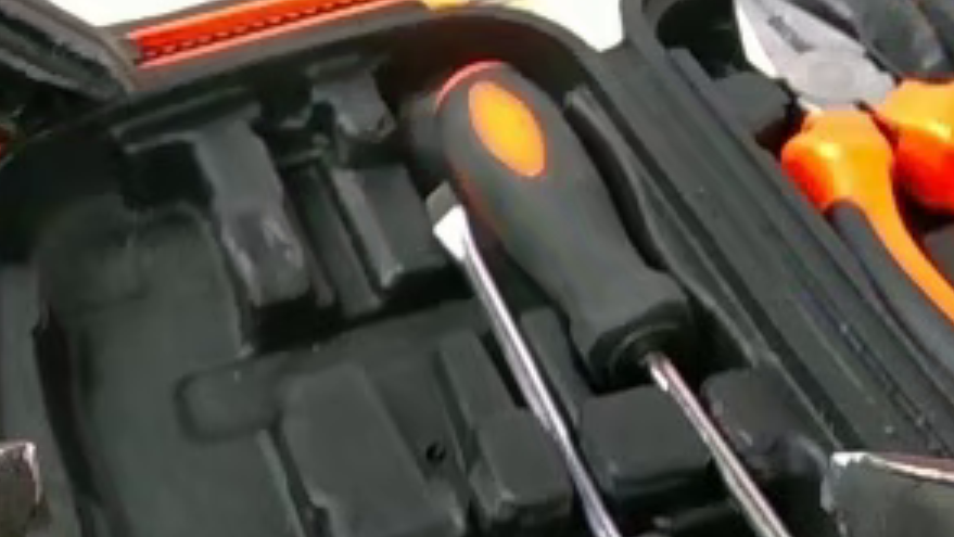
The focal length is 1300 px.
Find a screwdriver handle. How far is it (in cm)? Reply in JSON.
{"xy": [519, 170], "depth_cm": 25.7}
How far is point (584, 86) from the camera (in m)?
0.276
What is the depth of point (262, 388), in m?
0.251
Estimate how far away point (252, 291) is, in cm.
25.4
